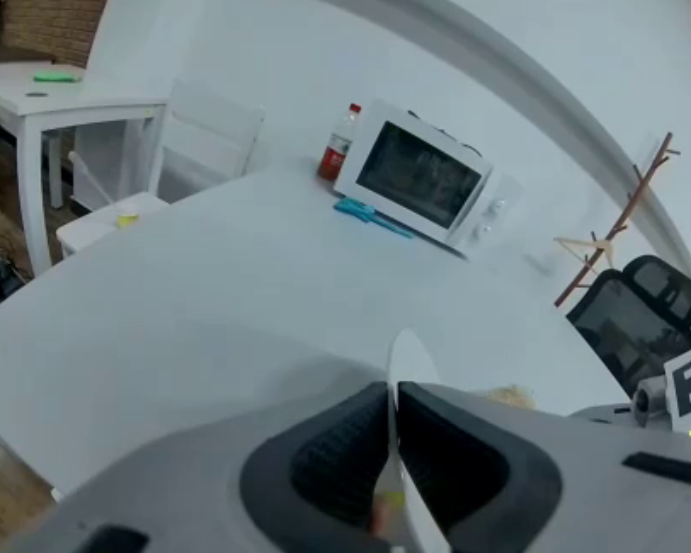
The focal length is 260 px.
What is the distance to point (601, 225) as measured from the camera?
3.110ft

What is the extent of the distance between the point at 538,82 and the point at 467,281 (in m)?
0.950

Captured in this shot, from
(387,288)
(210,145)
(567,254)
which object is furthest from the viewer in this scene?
(567,254)

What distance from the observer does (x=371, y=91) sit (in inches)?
33.41

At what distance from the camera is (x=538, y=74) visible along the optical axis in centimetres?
63.5

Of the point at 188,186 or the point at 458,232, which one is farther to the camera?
the point at 188,186

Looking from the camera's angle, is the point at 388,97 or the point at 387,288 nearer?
the point at 387,288

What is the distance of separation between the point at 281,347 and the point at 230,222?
20.4 centimetres

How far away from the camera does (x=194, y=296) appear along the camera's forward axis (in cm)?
22.0

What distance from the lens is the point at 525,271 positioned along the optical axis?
1.136 meters

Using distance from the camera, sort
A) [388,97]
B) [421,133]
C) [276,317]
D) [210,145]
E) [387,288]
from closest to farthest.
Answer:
[276,317] < [387,288] < [421,133] < [210,145] < [388,97]

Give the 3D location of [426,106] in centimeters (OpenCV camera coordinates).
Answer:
(29.9, -67.1, 84.8)

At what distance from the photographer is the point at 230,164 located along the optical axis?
763mm

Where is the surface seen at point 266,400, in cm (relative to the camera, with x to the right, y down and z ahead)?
(-5.8, 8.8, 17.5)

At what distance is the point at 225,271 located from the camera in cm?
26.1

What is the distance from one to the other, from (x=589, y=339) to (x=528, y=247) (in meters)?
0.541

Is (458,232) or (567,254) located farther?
(567,254)

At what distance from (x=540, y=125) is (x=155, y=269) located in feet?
4.332

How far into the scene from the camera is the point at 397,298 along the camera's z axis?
0.353 metres

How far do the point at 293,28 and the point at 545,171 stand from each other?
1.241 meters

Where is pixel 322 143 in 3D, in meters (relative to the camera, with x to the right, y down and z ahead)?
(-0.105, -0.535, 0.969)

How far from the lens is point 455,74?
0.768 meters
